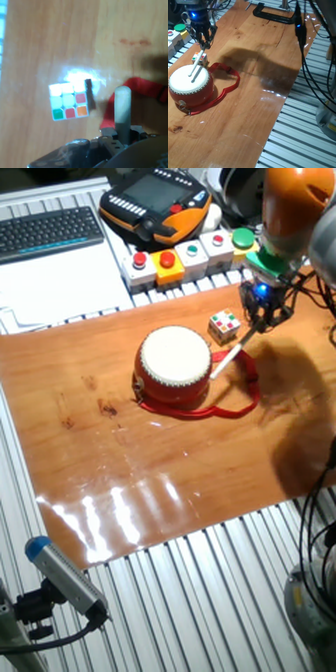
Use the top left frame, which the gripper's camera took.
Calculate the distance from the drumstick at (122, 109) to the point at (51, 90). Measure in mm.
~169 mm
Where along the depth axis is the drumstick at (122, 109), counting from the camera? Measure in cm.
~16.1 cm
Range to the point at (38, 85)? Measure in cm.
~37.2 cm
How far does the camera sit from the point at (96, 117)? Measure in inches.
~14.3 in
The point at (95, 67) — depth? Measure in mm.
~361 mm
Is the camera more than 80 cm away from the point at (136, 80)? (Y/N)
N
